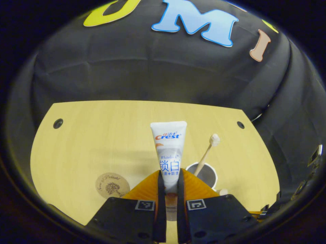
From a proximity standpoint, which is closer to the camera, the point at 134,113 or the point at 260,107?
the point at 134,113

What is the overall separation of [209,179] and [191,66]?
1.780ft

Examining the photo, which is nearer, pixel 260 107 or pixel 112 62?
pixel 112 62

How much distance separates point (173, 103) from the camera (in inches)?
21.34

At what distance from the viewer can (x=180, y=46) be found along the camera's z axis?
1.233 feet

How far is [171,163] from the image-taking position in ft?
0.359

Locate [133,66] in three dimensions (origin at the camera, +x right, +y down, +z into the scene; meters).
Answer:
(-0.148, -0.312, 0.452)

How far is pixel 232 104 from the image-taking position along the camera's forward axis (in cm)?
64.6

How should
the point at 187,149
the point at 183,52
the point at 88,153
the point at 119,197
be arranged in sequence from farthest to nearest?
the point at 183,52
the point at 187,149
the point at 88,153
the point at 119,197

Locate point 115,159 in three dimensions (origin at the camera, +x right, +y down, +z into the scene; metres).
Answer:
(-0.147, 0.127, 0.286)

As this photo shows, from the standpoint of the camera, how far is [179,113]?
1.623ft

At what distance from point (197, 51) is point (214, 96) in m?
0.338

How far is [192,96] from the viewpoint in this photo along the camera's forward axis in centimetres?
60.9

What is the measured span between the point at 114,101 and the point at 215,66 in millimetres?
552

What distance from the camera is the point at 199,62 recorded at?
0.442m

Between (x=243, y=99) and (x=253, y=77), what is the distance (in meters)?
0.215

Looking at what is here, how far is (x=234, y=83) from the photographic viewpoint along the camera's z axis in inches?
20.23
